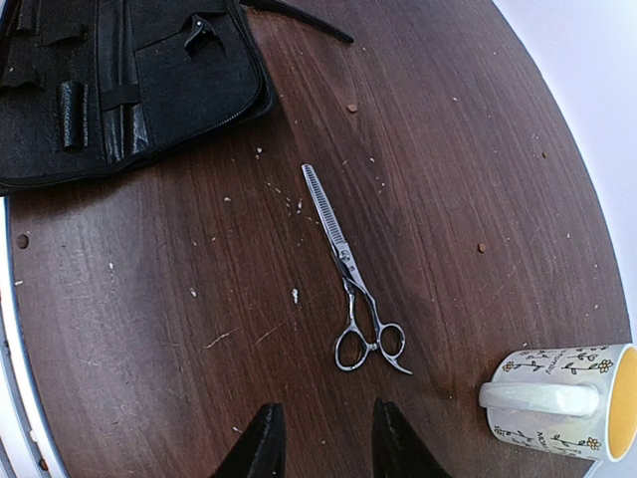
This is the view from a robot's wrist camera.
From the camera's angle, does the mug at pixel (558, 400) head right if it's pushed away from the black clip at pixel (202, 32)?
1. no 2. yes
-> 2.
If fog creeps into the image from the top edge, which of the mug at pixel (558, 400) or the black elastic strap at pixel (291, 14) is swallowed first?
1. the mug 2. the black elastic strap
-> 2.
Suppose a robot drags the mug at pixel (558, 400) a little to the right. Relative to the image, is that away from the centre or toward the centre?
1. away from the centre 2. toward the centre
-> 1.
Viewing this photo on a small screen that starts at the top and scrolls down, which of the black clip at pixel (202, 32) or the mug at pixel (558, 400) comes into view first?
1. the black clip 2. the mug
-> 1.
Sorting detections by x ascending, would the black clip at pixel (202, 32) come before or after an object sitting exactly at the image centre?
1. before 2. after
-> 1.
